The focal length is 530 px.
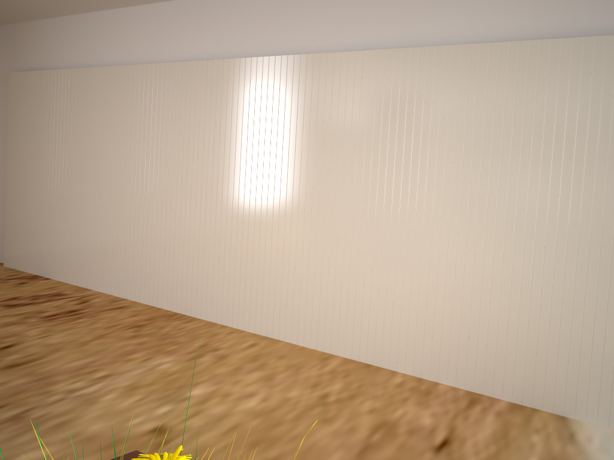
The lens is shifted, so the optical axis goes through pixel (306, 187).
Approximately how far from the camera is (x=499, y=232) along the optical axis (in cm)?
290

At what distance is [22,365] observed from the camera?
9.83 feet

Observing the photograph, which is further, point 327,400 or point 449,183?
point 449,183

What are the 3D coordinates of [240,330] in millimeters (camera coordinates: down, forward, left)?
(1026, 3808, 480)

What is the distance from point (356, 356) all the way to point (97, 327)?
1811 mm

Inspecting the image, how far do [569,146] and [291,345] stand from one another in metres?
2.10

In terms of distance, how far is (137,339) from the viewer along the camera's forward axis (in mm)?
3507

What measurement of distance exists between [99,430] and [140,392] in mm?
399

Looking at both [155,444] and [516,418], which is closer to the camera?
[155,444]

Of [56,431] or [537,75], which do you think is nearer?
[56,431]

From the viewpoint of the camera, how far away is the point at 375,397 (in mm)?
2841

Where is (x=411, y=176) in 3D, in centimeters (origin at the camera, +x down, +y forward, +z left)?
(-6, 315, -62)

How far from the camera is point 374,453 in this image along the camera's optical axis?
2.29 m

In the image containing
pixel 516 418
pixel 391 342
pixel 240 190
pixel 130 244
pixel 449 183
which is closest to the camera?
pixel 516 418

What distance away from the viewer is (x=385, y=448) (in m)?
2.34

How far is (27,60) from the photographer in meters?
5.22

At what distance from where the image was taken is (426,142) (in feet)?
10.2

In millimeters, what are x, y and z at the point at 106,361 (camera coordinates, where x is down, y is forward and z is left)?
(1022, 3113, 1178)

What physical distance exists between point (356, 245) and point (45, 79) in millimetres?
3482

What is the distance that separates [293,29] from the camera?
364 centimetres

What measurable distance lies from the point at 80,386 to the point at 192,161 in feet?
5.91

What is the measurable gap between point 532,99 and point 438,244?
3.10 feet

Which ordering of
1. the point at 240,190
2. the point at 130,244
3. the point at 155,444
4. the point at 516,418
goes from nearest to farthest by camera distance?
the point at 155,444 < the point at 516,418 < the point at 240,190 < the point at 130,244
